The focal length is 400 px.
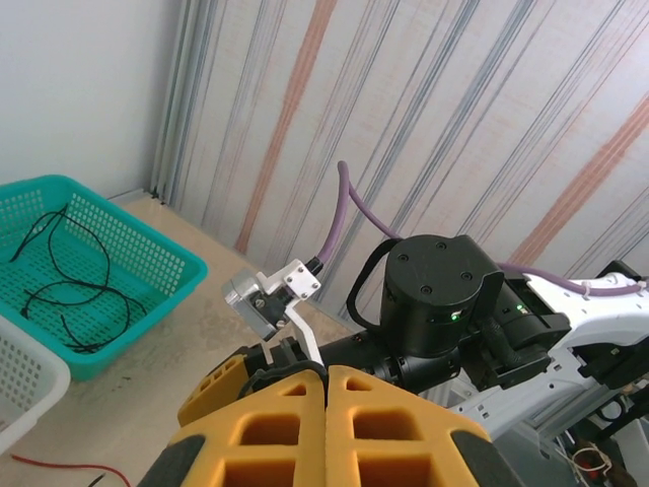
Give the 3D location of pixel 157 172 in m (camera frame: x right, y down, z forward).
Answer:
(-0.403, -0.168, 0.975)

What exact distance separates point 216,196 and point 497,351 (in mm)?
785

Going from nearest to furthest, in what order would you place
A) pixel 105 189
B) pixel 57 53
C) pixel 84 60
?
pixel 57 53 → pixel 84 60 → pixel 105 189

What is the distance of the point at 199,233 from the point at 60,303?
0.328 metres

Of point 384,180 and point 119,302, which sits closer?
point 119,302

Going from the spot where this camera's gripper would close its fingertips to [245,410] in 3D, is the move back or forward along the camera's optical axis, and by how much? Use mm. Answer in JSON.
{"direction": "back", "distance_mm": 22}

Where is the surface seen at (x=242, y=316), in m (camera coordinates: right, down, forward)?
(-0.047, 0.046, 0.241)

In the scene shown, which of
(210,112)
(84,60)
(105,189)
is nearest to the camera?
(84,60)

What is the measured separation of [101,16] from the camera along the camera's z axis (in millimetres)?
682

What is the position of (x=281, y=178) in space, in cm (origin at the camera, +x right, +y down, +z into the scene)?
(-8.4, -13.5, 85.3)

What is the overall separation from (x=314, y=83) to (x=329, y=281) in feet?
1.381

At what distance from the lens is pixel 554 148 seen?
62.8 cm

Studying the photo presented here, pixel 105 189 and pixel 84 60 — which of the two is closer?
pixel 84 60

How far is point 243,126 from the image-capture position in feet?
2.763

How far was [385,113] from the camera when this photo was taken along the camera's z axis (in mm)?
714

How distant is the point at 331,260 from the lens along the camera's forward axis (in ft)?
2.881

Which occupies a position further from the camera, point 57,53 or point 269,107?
point 269,107

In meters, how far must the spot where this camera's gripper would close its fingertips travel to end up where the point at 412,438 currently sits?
0.031

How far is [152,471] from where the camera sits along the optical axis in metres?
0.055

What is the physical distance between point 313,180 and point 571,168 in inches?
18.11

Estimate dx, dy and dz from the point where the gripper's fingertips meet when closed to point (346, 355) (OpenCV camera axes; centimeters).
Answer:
(1.7, 4.6, 18.2)

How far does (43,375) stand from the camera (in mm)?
454

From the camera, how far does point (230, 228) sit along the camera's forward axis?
96.2 cm

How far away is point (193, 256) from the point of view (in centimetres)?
67.8

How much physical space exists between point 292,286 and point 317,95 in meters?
0.596

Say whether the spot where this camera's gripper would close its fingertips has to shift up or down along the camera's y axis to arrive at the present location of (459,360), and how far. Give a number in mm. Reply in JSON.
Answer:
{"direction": "down", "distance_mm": 54}

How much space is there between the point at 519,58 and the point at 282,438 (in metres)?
0.692
